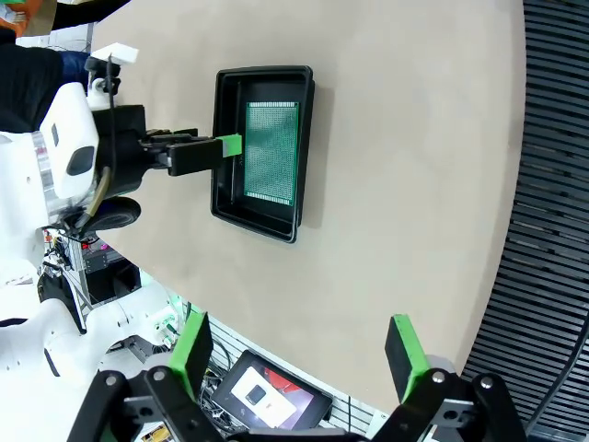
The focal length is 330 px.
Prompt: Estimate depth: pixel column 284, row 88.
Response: Roughly 35 cm.

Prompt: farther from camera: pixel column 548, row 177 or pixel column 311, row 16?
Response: Probably pixel column 311, row 16.

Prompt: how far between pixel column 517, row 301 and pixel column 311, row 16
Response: Just about 35 cm.

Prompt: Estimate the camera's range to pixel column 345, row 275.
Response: It's 37 cm away.

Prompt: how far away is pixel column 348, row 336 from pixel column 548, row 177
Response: 28 cm

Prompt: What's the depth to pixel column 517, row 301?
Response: About 23 cm from the camera.

